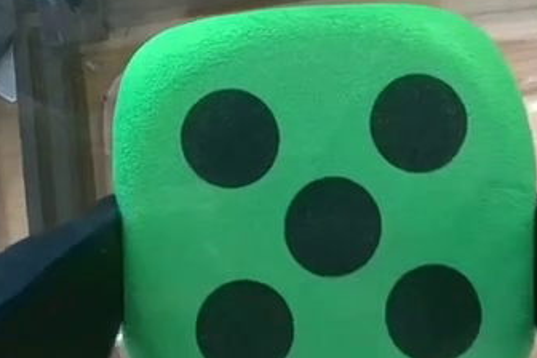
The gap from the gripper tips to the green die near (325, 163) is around 2.2 cm.
